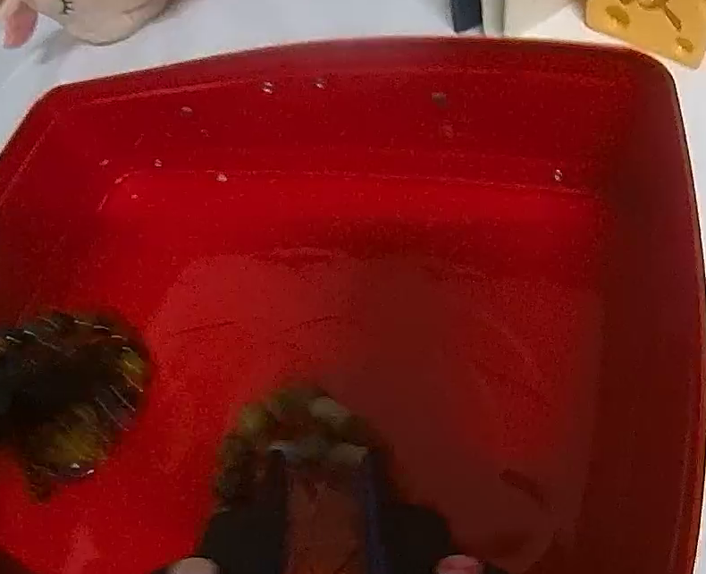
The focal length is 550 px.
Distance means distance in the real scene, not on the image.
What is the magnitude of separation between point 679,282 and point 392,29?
0.730 feet

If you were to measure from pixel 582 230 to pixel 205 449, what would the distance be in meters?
0.152

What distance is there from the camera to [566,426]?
0.497 feet

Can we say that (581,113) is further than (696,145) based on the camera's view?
No

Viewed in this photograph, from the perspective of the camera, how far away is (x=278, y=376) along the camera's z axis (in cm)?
18.5

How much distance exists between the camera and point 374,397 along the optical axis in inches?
6.80

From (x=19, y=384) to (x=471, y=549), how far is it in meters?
0.142

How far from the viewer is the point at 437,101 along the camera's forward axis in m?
0.172

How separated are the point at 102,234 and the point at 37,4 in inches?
8.10

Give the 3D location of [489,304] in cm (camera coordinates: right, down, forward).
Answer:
(4.5, 0.5, 17.9)

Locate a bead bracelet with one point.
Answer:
[315, 432]

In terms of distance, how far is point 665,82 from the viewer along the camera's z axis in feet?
0.396

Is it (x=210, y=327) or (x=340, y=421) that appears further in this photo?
(x=210, y=327)

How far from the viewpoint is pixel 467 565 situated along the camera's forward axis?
0.249ft

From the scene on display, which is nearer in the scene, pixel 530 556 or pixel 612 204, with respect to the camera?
pixel 530 556

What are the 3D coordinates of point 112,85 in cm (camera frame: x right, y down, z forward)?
(-9.8, -8.5, 20.2)

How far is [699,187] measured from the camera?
18.3 centimetres

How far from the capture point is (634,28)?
0.225 meters
